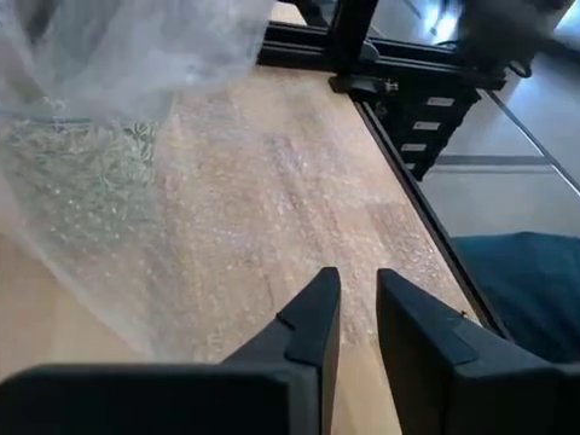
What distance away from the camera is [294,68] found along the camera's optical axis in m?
0.46

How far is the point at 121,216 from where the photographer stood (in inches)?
10.77

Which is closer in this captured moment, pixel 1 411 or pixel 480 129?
pixel 1 411

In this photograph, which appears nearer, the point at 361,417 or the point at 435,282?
the point at 361,417

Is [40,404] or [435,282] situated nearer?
[40,404]

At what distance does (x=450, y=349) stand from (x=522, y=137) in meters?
2.64

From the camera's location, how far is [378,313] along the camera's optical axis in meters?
0.10

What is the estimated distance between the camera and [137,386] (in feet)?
0.12

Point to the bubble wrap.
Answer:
[93, 158]

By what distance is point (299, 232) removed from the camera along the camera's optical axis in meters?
0.30

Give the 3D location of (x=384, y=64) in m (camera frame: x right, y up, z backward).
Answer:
(0.119, 0.191, -0.481)

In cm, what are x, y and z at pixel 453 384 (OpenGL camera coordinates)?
(2.4, -2.5, -5.5)

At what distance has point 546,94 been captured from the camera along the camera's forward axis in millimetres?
2769

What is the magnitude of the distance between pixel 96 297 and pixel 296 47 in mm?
355

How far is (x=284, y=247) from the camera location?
0.29 metres

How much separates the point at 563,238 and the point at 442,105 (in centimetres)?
24.3

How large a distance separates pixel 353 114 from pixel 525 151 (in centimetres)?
216.2

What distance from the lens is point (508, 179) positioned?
1.91m
